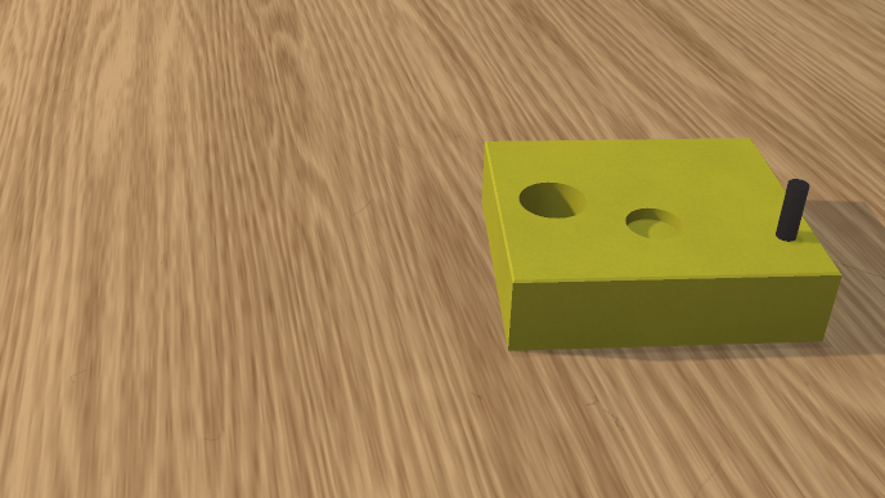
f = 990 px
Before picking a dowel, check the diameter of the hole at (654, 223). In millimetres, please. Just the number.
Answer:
14
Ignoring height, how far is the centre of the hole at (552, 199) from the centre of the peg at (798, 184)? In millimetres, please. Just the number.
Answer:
56
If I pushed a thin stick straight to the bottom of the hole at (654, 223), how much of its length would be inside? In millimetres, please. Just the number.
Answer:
3
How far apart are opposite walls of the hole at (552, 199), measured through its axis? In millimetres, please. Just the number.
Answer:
17
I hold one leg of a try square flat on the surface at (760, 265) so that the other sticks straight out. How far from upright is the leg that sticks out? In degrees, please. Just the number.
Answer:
0
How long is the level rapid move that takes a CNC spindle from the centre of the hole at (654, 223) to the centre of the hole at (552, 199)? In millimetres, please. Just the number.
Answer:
26
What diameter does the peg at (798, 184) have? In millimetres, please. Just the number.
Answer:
5
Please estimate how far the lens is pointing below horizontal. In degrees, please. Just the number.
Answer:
35
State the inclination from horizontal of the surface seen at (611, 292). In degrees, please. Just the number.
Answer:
90
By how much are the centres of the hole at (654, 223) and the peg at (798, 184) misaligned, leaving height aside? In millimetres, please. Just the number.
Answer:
31
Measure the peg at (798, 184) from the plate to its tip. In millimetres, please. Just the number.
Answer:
14
